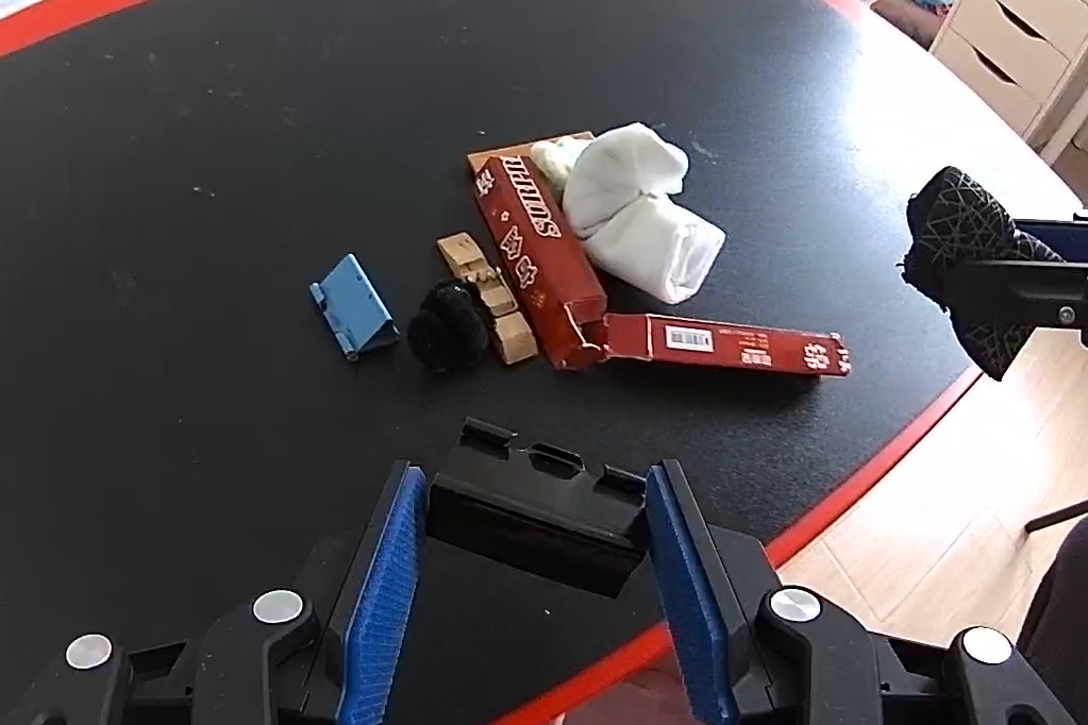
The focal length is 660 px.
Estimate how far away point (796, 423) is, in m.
0.22
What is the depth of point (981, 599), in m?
0.65
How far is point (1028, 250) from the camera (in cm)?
15.1
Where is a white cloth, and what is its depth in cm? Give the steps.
Location: (641, 220)
Edge pixels: (570, 167), (719, 253)
Size in the image = √((719 - 570)² + (253 - 167)²) = 172 px
Real size ≈ 6.4 cm
Distance from the camera = focal length · real size / size in the image = 660 · 6.4 / 172 = 24.6 cm
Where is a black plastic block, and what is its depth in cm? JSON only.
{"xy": [535, 507], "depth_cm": 11.3}
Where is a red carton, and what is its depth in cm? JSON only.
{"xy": [540, 257], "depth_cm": 22.9}
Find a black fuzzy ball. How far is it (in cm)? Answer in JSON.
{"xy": [447, 329], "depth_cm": 20.0}
